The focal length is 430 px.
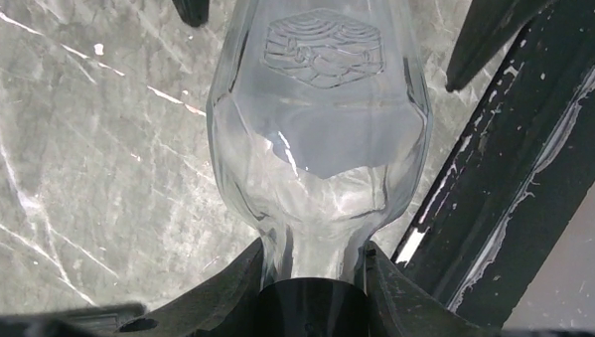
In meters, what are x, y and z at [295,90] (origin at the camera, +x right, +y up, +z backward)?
(0.000, 0.022, -0.124)

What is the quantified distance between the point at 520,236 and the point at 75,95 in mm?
350

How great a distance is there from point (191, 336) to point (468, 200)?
0.306m

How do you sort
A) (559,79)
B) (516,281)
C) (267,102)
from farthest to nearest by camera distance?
(516,281) → (559,79) → (267,102)

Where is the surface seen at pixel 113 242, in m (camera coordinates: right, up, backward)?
(-0.136, -0.055, -0.331)

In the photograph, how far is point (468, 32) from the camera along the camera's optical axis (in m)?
0.134

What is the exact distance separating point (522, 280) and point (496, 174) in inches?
3.88

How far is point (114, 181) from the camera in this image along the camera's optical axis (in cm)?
32.2

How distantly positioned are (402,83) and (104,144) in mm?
251

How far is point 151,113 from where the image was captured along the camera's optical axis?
1.025ft

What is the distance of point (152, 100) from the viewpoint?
0.311 metres

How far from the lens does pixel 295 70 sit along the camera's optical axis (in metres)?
0.127

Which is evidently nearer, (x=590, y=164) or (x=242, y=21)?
(x=242, y=21)

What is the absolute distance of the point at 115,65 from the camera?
30.6 centimetres

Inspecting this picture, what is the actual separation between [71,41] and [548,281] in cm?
41.0

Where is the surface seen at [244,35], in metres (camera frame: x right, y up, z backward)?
(-0.015, 0.039, -0.132)

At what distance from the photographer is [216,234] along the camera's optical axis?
1.088ft

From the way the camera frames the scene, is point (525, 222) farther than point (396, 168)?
Yes

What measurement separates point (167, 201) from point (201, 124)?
0.063 m

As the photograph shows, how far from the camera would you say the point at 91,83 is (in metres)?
0.308

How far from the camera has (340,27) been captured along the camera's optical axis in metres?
0.136

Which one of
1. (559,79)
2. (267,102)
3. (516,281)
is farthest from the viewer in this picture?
(516,281)

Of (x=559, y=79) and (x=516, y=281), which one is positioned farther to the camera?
(x=516, y=281)
